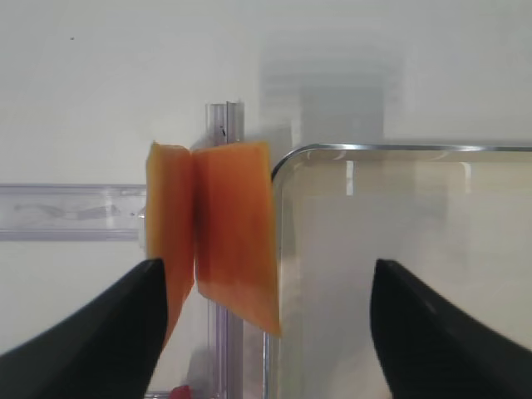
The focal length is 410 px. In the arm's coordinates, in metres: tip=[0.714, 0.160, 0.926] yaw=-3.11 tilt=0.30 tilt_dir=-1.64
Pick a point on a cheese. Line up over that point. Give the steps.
Cheese: at (217, 224)
Going straight down, the gripper lands at: (264, 240)
Offset right in the image ≈ -0.022 m
Offset up in the image ≈ 0.001 m
Image right, in the arm's axes = (cos(yaw), sin(yaw)) = (cos(-3.11), sin(-3.11)) = (-1.000, -0.032)
Image up, in the arm's axes = (-sin(yaw), cos(yaw)) = (0.032, -1.000)
Move = offset right × image right + offset up × image up = -0.022 × (-1.000, -0.032) + 0.001 × (0.032, -1.000) = (0.022, 0.000) m
New position = tip + move = (0.714, 0.160) + (0.022, 0.000) = (0.736, 0.160) m
Length of the move = √(0.022² + 0.000²) = 0.022 m
Already lined up (within 0.02 m)? 0.022 ≥ 0.02, so no
